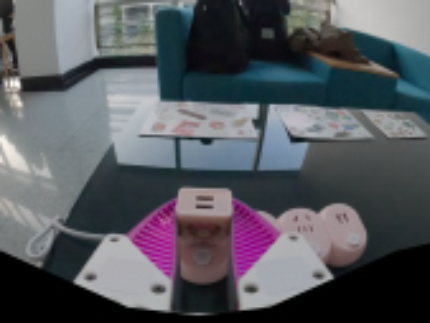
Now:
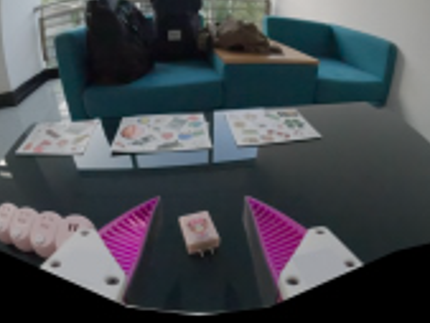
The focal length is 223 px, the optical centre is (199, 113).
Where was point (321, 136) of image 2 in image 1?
[428, 136]
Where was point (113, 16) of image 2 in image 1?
[229, 1]
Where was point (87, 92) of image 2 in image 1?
[188, 79]
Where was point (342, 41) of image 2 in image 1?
[403, 59]
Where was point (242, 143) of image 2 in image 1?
[390, 136]
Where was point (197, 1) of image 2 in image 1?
[285, 3]
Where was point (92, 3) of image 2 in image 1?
out of view
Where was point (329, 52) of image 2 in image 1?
[390, 68]
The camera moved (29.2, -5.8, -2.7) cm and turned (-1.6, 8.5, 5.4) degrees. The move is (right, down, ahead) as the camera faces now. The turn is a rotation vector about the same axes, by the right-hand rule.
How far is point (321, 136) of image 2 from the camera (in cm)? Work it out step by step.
In image 1: (428, 136)
Lens distortion: too large to triangulate
Depth by eye ≈ 46.5 cm
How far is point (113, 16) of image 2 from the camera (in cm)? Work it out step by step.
In image 1: (229, 1)
Lens distortion: too large to triangulate
Depth by eye ≈ 74.8 cm
